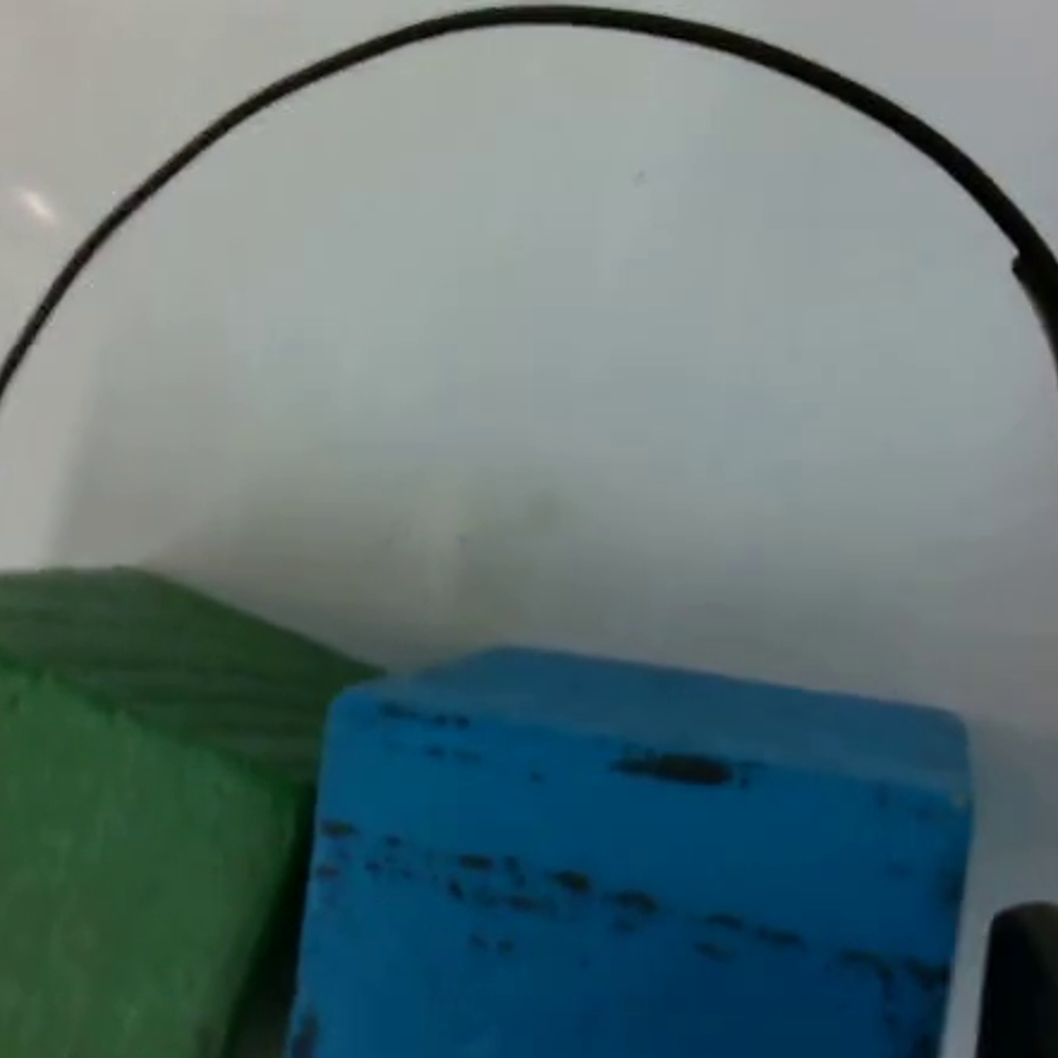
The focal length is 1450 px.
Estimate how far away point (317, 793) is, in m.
0.130
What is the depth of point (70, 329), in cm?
19.2
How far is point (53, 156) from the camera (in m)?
0.192
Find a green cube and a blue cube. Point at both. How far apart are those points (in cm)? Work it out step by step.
Green cube: pixel (41, 819), depth: about 13.5 cm
Blue cube: pixel (625, 903), depth: about 11.7 cm
Gap across the image: about 5.3 cm
Depth gap = 13.5 - 11.7 = 1.8 cm
Distance = sqrt(gap across the image^2 + depth gap^2) = sqrt(5.3^2 + 1.8^2) = 5.6 cm
